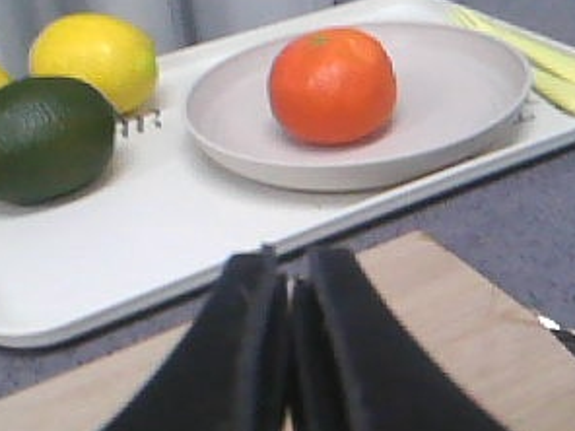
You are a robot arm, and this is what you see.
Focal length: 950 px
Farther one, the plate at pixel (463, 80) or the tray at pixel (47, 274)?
the plate
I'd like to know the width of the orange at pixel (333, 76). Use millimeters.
66 millimetres
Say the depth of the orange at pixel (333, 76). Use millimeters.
492 millimetres
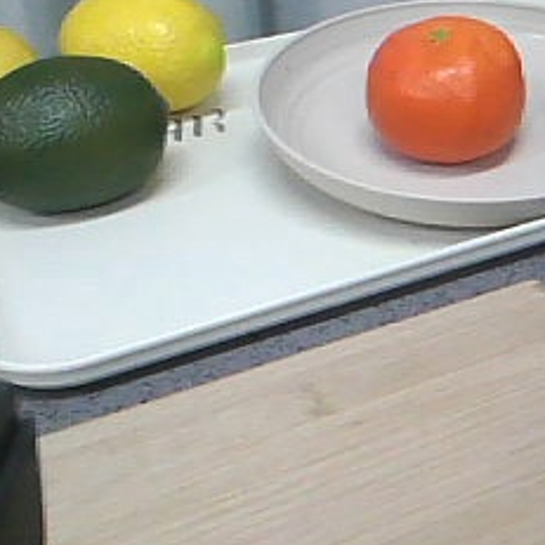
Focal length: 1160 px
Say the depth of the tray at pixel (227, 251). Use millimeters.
454 millimetres
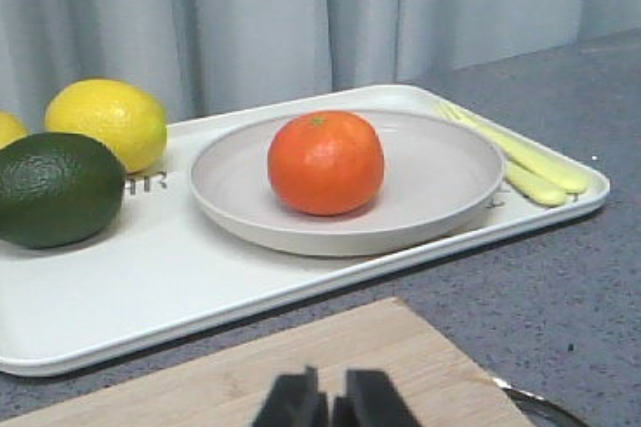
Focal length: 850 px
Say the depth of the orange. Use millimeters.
483 millimetres
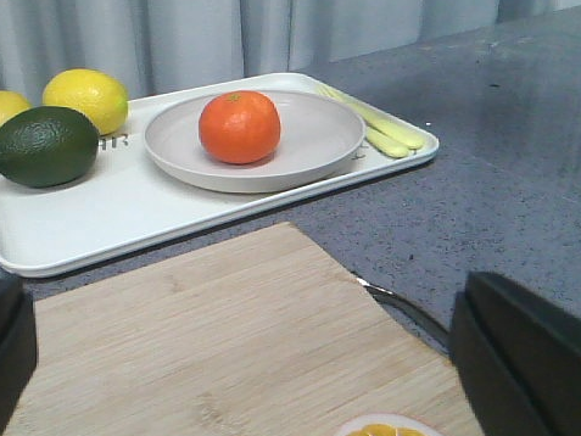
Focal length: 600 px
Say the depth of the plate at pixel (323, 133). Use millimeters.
573 millimetres
